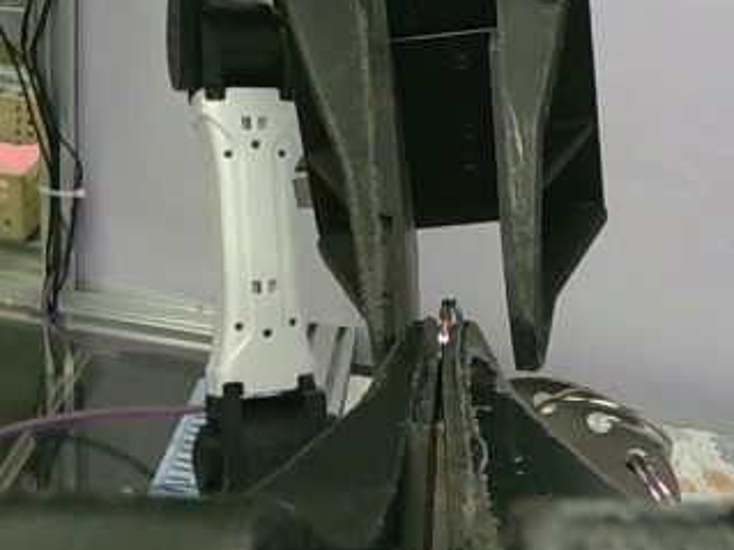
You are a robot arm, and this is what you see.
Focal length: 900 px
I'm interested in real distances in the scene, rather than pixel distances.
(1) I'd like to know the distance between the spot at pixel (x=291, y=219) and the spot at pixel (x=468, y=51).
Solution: 38.2 centimeters
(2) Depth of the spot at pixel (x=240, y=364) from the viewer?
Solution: The spot at pixel (x=240, y=364) sits about 57.0 centimeters away.
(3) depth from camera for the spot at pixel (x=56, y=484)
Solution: 71.0 centimeters.
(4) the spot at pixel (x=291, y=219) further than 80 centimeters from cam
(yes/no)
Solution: No.
